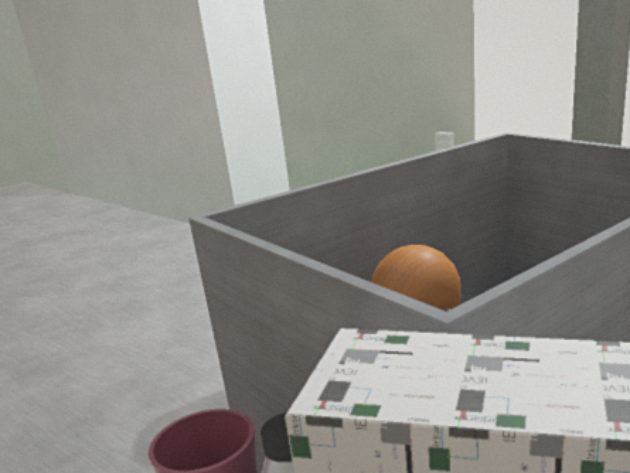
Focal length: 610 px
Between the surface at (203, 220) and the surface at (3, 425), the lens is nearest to the surface at (203, 220).
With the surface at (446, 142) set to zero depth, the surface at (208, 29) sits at -104 centimeters.
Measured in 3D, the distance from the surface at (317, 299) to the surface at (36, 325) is 63 centimeters.
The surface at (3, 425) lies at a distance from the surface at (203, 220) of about 35 centimeters.
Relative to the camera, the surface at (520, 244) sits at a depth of 69 centimeters.
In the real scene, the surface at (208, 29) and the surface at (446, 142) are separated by 127 centimeters, point to point.
